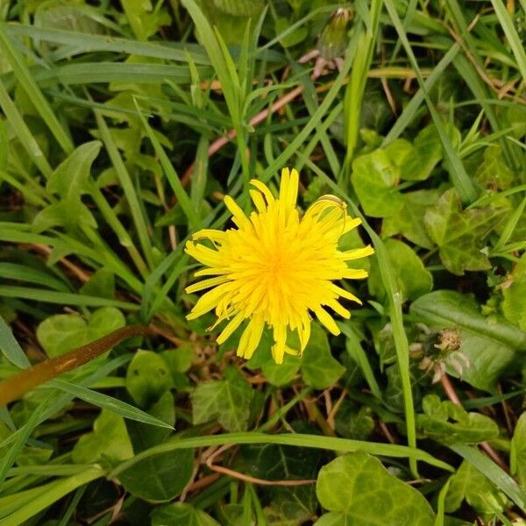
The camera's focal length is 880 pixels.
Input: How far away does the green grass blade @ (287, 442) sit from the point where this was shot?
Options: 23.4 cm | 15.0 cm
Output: 23.4 cm
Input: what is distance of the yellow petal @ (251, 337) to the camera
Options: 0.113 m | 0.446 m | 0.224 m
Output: 0.224 m
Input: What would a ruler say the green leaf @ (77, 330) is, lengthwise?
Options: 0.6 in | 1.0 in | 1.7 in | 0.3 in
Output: 1.0 in
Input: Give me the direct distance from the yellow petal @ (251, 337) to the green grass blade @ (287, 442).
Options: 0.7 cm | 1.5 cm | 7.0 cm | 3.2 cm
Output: 3.2 cm
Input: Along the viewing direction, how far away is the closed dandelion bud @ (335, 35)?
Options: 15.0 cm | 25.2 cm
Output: 25.2 cm
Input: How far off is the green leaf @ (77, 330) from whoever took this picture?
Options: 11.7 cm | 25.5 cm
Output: 25.5 cm
